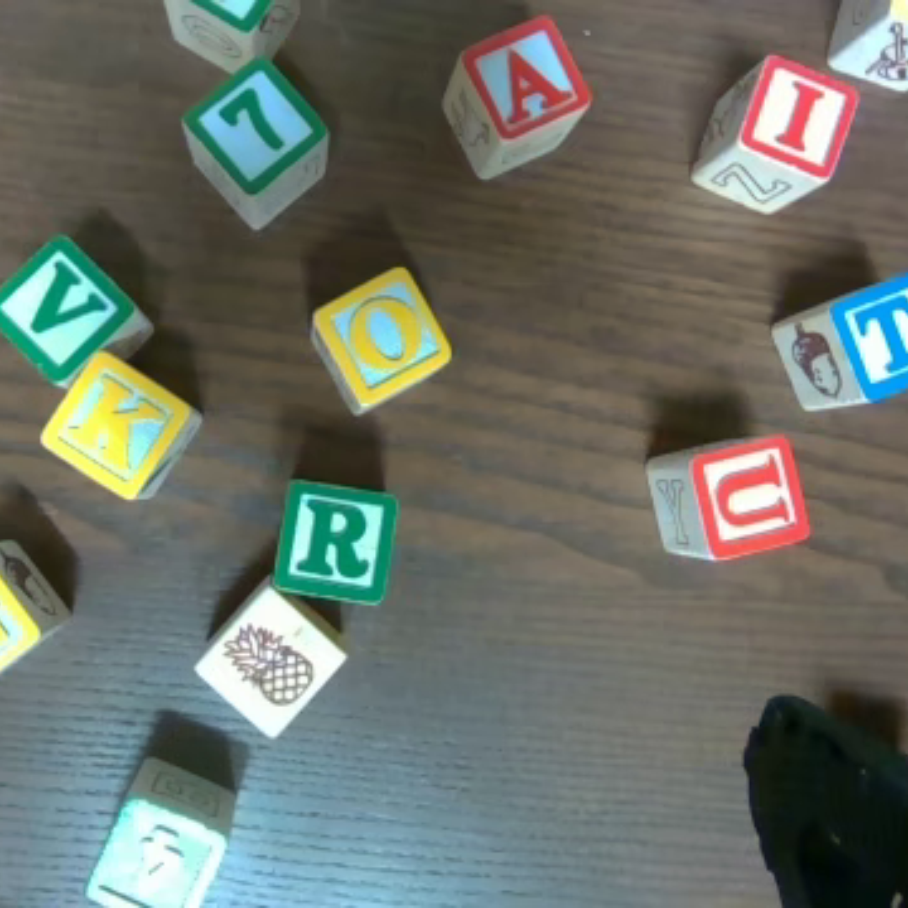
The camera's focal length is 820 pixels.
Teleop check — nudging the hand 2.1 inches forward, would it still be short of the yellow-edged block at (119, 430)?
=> Yes
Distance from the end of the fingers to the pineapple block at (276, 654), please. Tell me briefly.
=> It measures 5.0 inches.
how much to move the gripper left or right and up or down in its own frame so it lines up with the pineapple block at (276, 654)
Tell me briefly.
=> It's 0.7 inches to the left and 2.8 inches down.
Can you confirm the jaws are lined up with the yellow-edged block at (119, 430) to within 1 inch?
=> No
